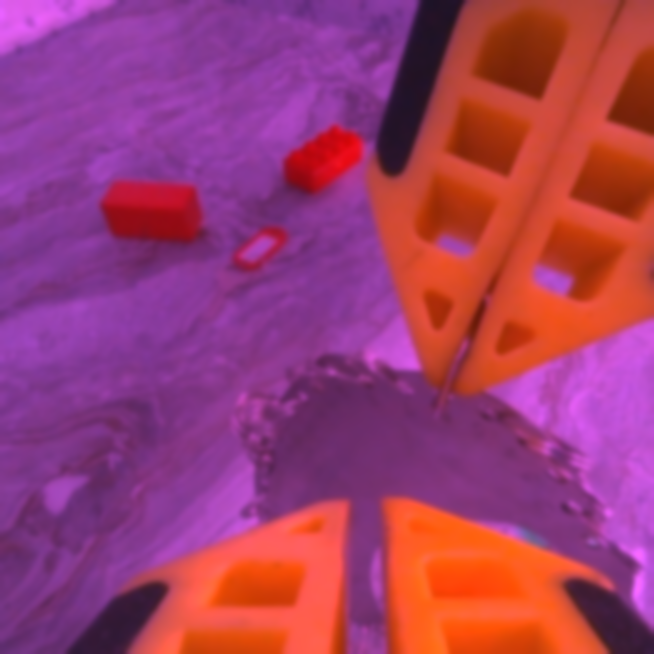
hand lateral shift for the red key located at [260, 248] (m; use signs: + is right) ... -0.071
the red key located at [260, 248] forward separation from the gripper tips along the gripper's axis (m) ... 0.292
